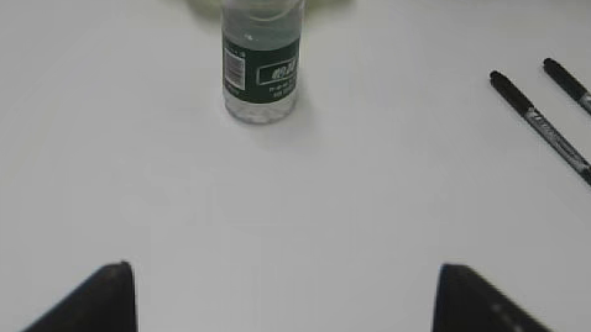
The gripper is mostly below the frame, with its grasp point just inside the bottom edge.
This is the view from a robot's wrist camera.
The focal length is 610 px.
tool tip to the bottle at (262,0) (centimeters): 30.8
